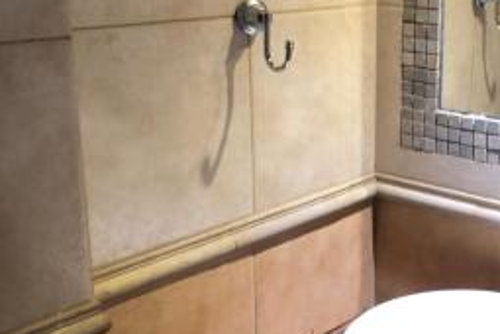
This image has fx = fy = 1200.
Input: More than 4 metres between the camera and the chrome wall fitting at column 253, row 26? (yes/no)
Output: No
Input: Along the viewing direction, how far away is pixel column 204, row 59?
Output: 1.66 metres
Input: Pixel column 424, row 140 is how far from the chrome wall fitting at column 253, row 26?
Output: 0.38 metres
